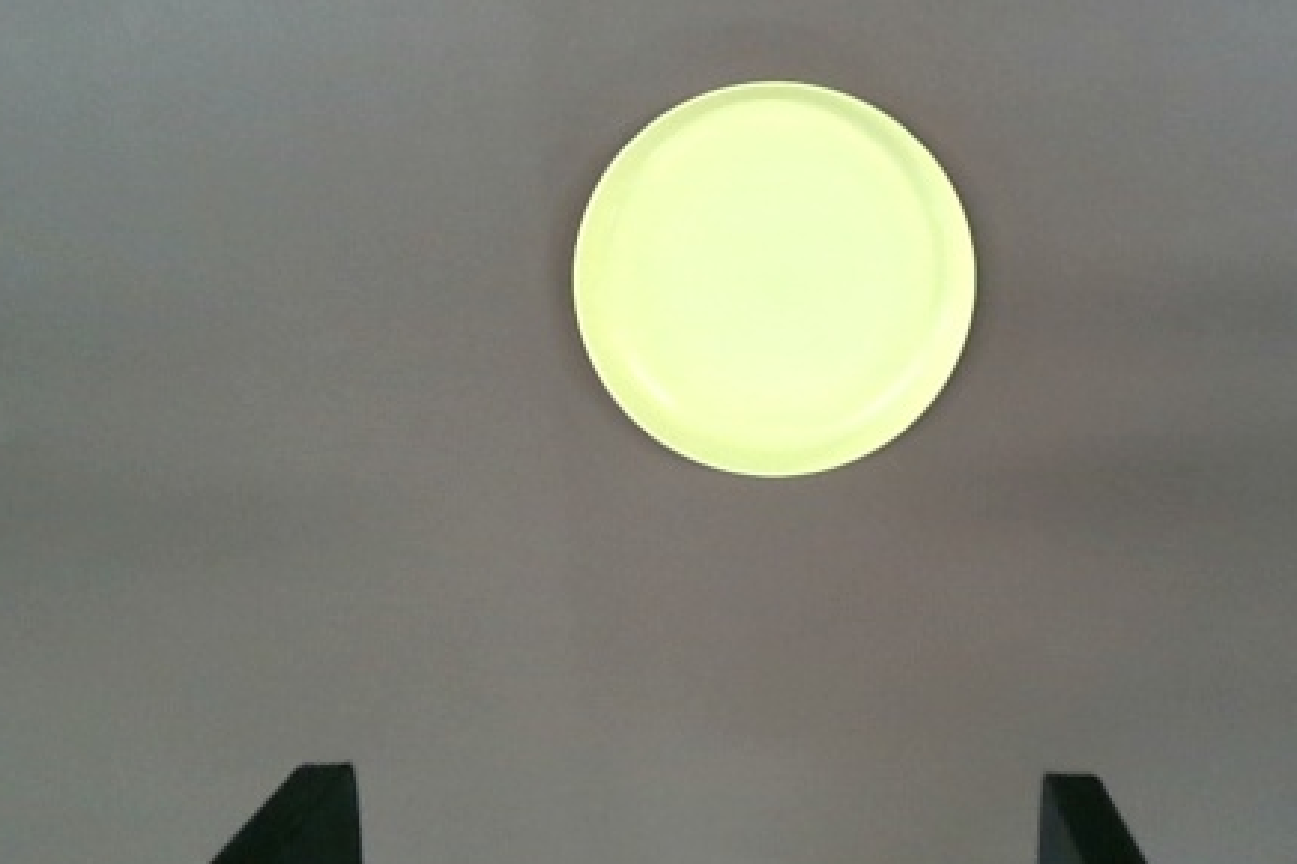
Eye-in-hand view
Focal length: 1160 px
Input: How broad is the yellow plate (centimetres)? Round it. Answer in JSON.
Output: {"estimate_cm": 19}
Input: Let me know the depth of the yellow plate. (Unit: centimetres) Round it. Answer in JSON.
Output: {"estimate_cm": 54}
